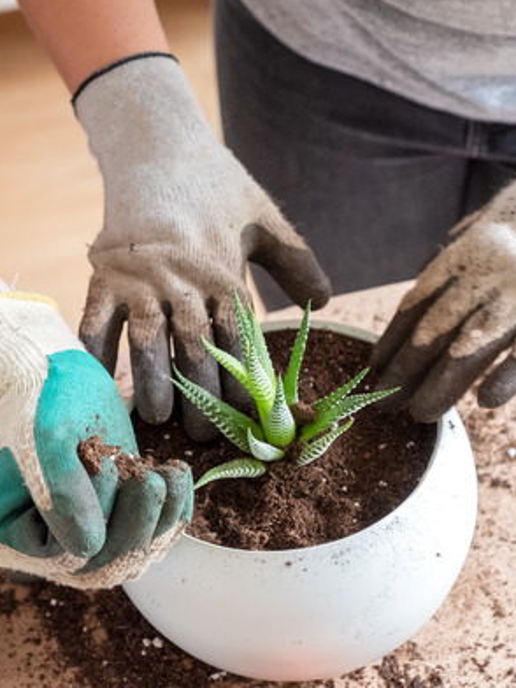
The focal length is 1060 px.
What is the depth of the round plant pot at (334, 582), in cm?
64.2
